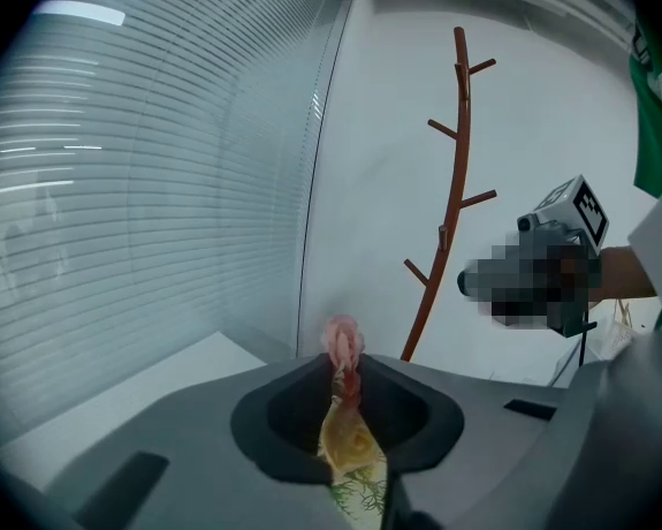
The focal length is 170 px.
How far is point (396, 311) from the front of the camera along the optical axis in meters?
0.662

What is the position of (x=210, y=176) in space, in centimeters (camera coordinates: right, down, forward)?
(-25.9, -18.8, 31.1)

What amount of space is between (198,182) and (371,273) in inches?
23.57

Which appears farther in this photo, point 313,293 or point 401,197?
point 313,293

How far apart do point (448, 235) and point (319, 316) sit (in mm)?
601

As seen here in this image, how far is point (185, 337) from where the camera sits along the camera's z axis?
1.060 feet

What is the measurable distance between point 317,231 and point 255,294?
33.3cm

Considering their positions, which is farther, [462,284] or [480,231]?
[480,231]

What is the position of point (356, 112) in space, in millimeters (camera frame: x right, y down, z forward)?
(89, -590, 542)

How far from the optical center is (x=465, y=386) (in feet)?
0.141

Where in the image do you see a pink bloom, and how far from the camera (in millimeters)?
(343, 339), 105 millimeters

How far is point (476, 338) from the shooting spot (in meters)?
0.578

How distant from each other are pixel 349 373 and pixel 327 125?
2.573 ft

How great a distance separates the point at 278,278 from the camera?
0.607 meters

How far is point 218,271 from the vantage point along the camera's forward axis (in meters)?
0.387

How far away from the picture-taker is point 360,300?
0.693 metres

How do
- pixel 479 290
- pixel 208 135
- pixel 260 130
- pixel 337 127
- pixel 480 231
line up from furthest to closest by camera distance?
pixel 337 127, pixel 480 231, pixel 260 130, pixel 208 135, pixel 479 290

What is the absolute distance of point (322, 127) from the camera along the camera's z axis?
23.03 inches
